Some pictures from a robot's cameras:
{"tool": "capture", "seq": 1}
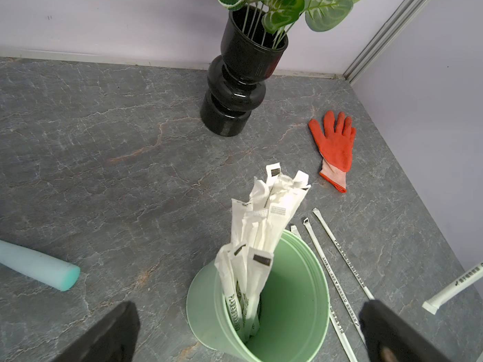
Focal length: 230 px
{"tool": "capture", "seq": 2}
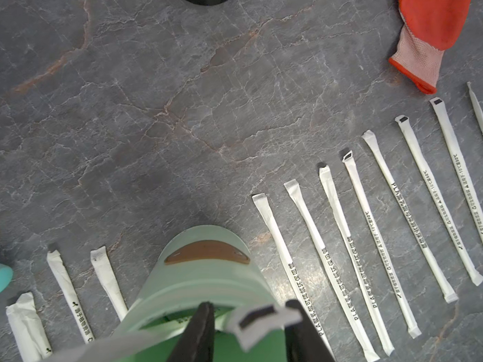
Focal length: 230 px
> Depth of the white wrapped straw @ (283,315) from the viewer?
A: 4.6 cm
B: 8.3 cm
B: 8.3 cm
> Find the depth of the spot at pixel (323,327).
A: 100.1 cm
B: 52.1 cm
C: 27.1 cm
C: 27.1 cm
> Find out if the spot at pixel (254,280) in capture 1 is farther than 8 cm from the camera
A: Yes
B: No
A: Yes
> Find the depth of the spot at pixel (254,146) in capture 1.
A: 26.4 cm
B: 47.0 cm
B: 47.0 cm
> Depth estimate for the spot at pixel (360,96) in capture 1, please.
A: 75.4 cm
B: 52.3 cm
A: 75.4 cm
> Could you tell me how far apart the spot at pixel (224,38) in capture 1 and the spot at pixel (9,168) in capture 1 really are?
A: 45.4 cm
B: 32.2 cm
B: 32.2 cm
